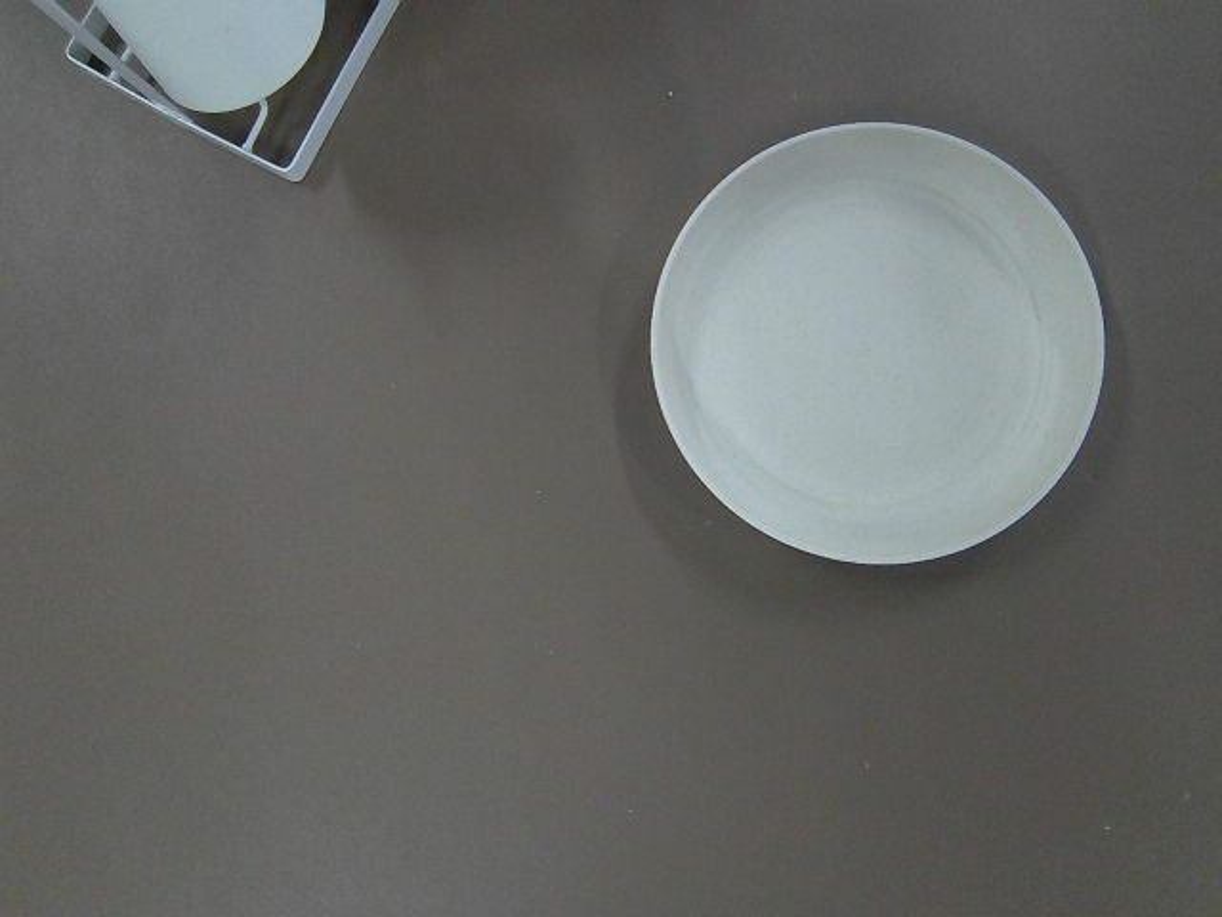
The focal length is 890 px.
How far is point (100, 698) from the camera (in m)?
0.429
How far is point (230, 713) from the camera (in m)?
0.425
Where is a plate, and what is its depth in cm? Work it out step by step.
Pixel: (875, 342)
Edge pixels: (652, 343), (1102, 343)
Size in pixels = 1102 - 652 = 450 px
True size ≈ 20.4 cm
Distance = focal length × true size / size in pixels = 890 × 20.4 / 450 = 40.3 cm
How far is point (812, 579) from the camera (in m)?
0.416
